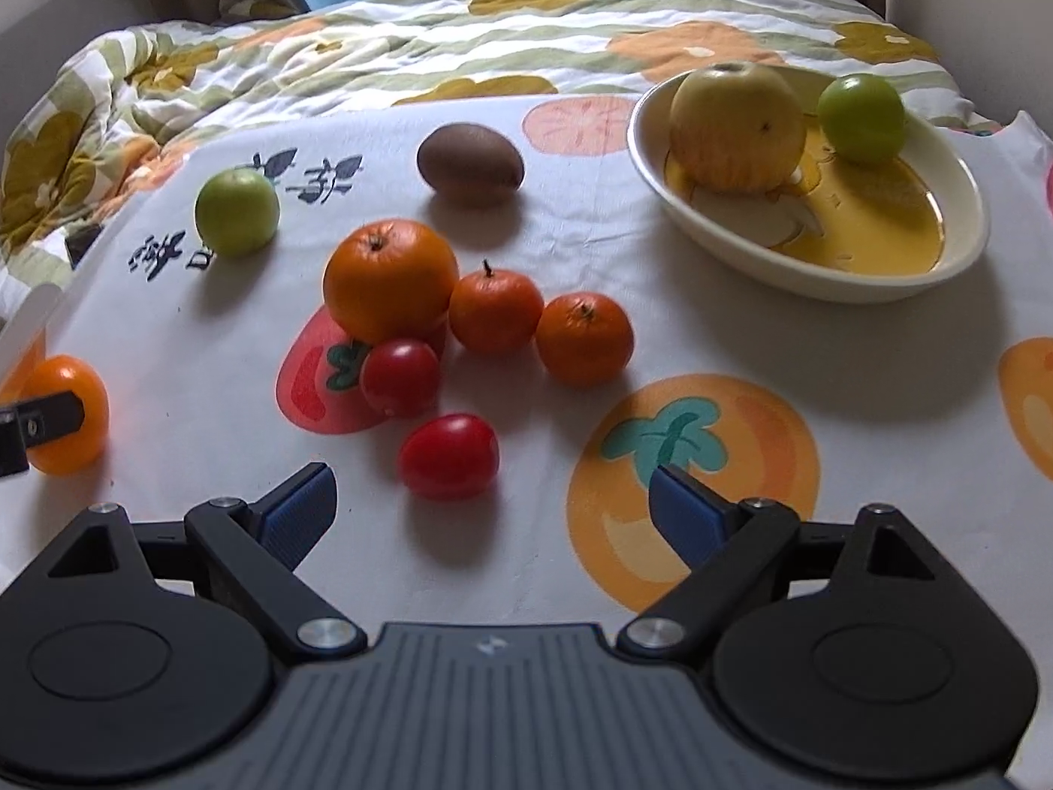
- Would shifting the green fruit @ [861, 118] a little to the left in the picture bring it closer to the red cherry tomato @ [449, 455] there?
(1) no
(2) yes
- (2)
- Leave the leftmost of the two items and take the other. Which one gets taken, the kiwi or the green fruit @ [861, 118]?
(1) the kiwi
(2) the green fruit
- (2)
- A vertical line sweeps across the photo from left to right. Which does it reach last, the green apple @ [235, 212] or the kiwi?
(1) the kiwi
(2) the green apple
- (1)
